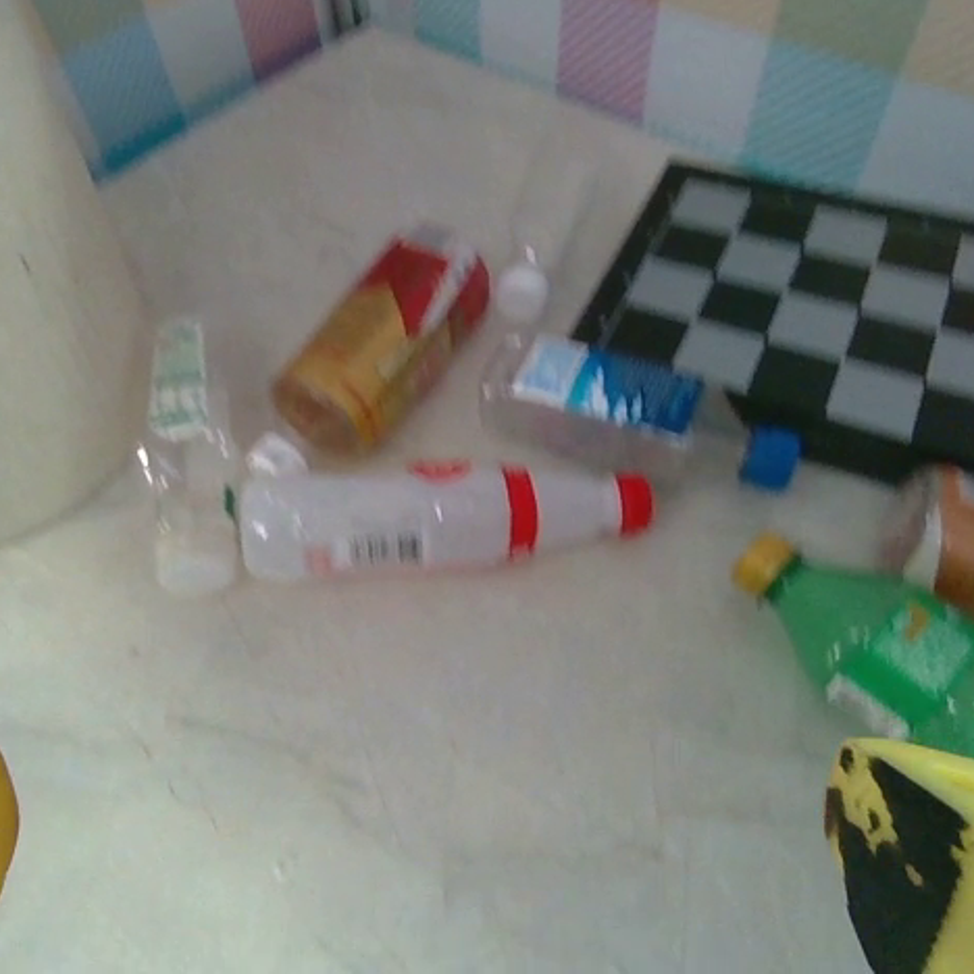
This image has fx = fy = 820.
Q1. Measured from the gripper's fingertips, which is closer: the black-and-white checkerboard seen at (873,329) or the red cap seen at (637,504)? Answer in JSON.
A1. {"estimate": "red cap"}

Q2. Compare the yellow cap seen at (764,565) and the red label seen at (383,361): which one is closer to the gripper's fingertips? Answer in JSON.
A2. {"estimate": "yellow cap"}

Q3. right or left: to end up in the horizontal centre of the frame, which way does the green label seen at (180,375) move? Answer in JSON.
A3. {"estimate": "right"}

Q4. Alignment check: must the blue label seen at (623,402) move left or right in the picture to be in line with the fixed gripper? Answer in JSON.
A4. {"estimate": "left"}

